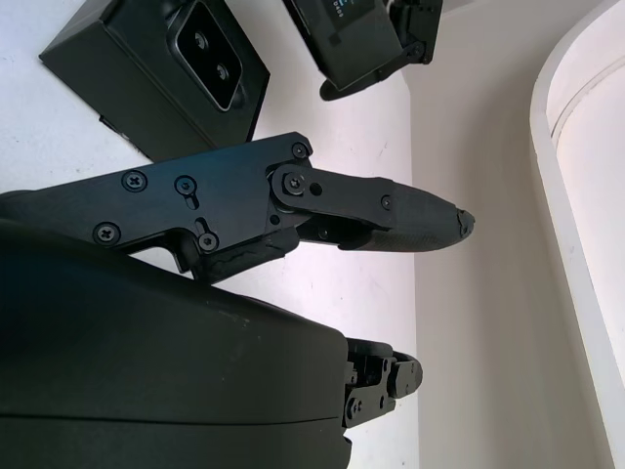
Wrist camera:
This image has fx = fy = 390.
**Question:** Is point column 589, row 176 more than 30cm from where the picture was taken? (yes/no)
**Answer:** yes

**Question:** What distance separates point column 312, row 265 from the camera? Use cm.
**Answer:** 33.5

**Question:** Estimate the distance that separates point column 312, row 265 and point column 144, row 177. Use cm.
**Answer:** 26.7

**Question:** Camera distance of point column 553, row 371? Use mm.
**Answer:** 581

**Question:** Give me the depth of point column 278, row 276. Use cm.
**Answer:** 28.6

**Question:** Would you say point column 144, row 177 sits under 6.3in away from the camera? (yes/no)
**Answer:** yes

